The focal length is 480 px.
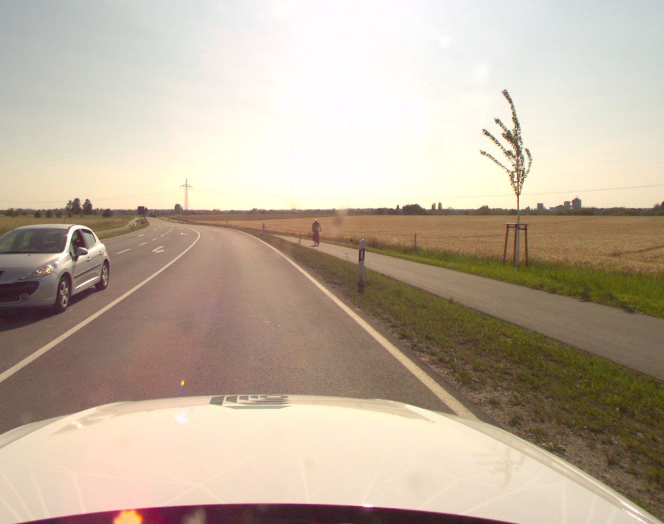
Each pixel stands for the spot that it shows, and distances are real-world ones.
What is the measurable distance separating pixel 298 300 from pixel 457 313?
2.59 meters

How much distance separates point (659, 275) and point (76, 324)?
1409cm

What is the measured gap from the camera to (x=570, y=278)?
50.3 ft

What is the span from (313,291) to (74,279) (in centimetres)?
455

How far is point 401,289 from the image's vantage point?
9.95m

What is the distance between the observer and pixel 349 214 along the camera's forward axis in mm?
11166

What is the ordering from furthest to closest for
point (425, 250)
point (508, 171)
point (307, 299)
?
point (425, 250) → point (508, 171) → point (307, 299)

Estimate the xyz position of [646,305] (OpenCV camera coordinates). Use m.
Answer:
(6.02, 0.76, 10.99)

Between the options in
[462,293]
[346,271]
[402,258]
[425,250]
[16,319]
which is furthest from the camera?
[425,250]

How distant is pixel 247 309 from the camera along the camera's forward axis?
7810mm

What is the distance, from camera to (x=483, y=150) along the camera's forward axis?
18.7 m

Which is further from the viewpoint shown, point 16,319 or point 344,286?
point 344,286

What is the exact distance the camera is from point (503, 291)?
1251cm

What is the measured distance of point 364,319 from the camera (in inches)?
291

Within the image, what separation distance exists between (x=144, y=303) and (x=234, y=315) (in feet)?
6.94

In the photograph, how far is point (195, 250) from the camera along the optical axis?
21398 mm

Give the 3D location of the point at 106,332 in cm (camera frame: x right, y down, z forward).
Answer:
(-308, 95, 620)

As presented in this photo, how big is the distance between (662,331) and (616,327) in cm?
62

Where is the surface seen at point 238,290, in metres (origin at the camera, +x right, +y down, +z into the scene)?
(-1.97, 0.57, 9.78)

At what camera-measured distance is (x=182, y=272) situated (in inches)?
509

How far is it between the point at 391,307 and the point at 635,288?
7.69m

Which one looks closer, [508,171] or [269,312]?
[269,312]

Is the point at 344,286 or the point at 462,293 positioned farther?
the point at 462,293
